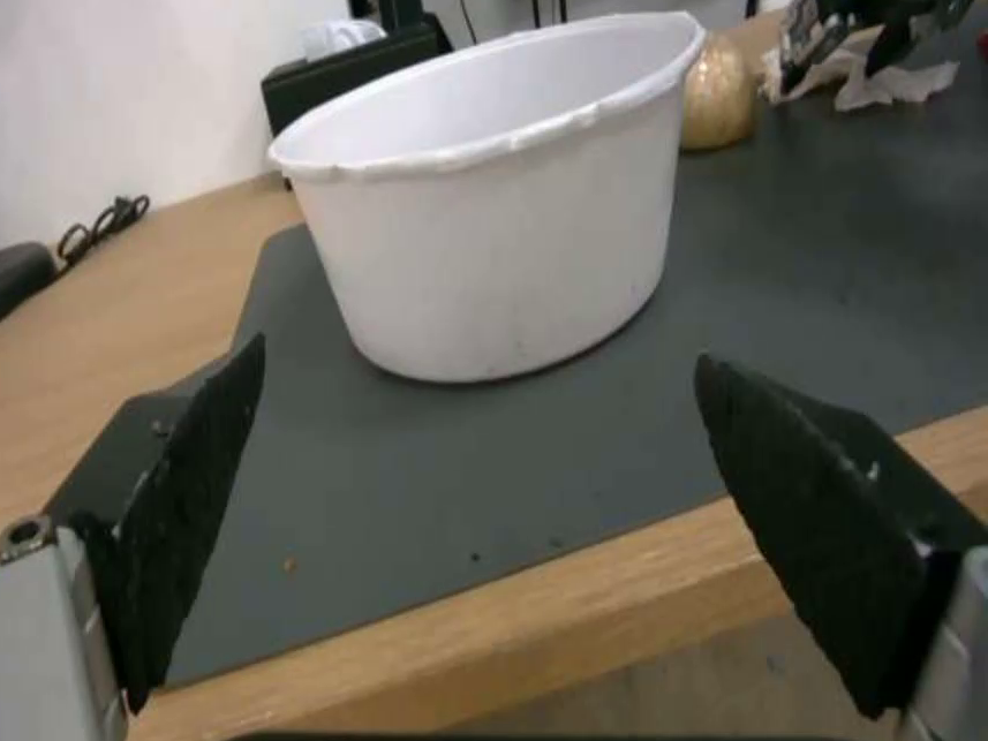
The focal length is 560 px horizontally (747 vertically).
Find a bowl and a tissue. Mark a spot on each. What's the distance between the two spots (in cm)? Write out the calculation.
Bowl: at (504, 220), depth ~ 22.1 cm
Tissue: at (883, 75), depth ~ 41.6 cm
Offset in the image plane ~ 33.2 cm
Depth offset = 41.6 - 22.1 = 19.5 cm
Distance = sqrt(offset in the image plane**2 + depth offset**2) = sqrt(33.2**2 + 19.5**2) = 38.5 cm
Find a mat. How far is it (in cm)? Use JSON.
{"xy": [573, 414], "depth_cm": 23.9}
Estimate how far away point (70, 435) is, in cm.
33.9
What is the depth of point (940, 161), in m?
0.325
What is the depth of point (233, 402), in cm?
11.4
